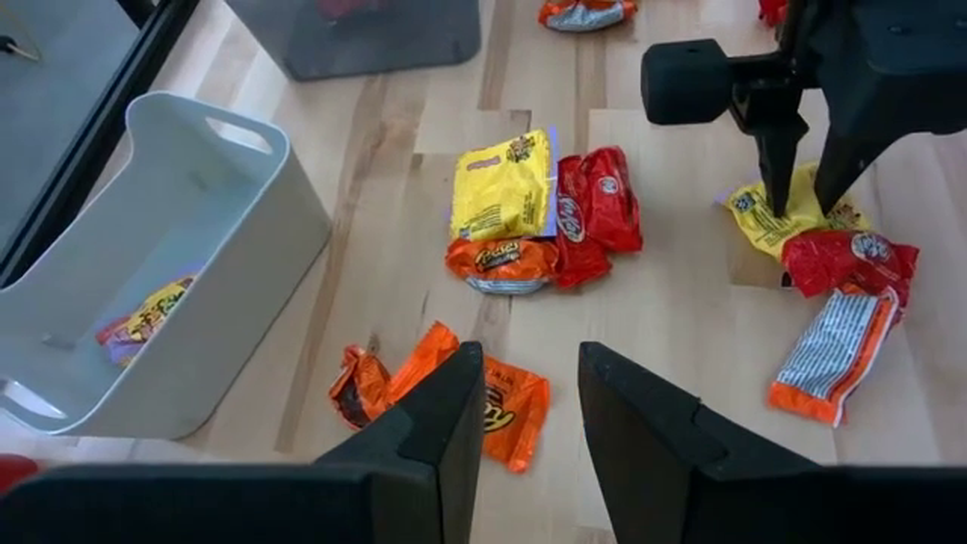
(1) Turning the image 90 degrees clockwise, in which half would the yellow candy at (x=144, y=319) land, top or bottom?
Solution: top
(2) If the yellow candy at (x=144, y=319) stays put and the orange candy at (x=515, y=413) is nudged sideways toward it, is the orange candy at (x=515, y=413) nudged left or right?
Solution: left
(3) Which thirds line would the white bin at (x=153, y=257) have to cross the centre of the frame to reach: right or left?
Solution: right
